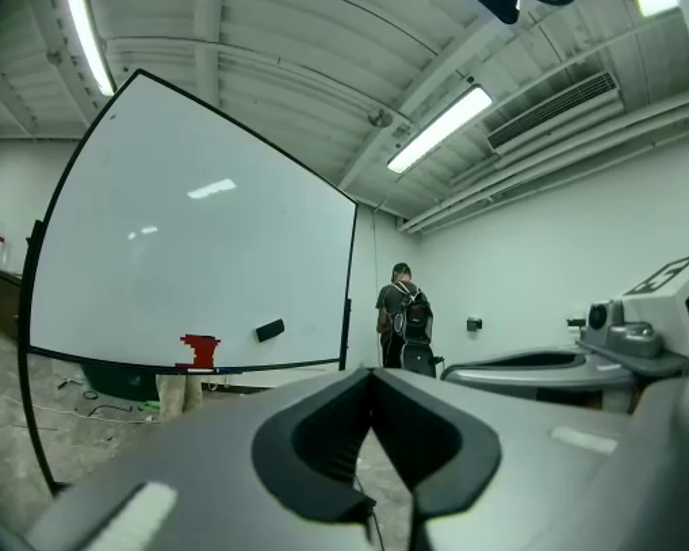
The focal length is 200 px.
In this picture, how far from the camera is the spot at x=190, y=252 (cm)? 50.1 centimeters
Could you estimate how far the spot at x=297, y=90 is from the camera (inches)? 50.3 inches
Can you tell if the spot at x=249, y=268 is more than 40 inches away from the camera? no
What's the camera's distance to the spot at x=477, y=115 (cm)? 104.1 centimeters
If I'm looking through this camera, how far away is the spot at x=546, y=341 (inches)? 45.9 inches
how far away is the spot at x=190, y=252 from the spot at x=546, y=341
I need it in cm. 225.3 centimeters
